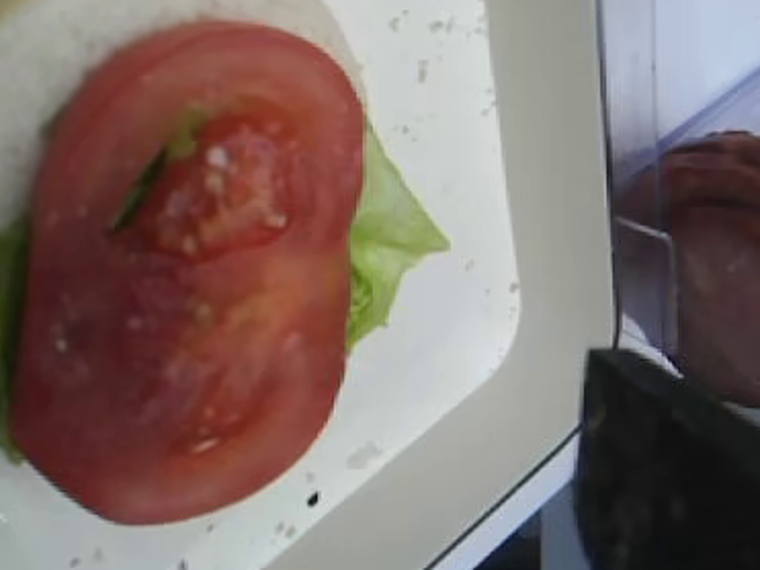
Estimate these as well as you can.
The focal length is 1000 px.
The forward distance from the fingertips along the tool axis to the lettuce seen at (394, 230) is 7.0 cm.
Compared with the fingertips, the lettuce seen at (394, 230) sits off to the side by 2.7 cm to the right.
